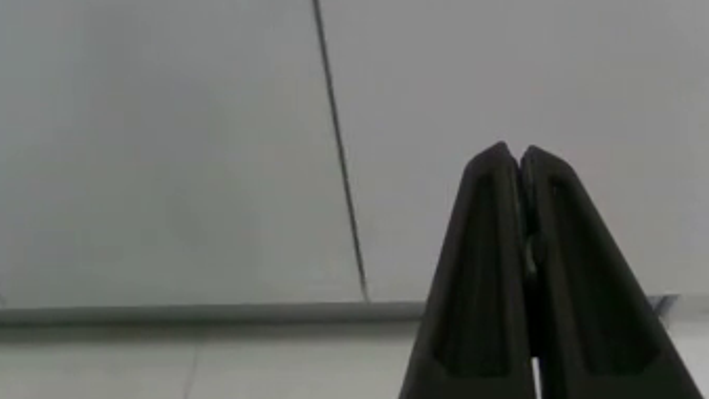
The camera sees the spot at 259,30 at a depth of 52 cm.
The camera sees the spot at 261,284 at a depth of 76 cm.
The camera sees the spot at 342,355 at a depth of 81 cm.
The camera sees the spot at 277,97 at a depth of 56 cm.
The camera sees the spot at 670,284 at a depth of 71 cm.
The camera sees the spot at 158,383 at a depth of 83 cm.
